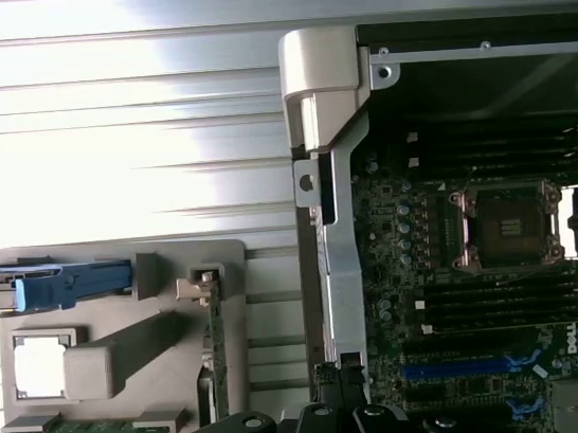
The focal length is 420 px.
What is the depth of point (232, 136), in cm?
36.5
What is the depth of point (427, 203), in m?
0.347
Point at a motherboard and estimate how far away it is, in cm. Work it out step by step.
Position in the image: (505, 232)
Edges: (503, 120), (503, 427)
Span in pixels = 427 - 120 = 307 px
True span ~ 26.2 cm
Depth = focal length * true span / span in pixels = 420 * 26.2 / 307 = 35.8 cm
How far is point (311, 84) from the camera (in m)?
0.200
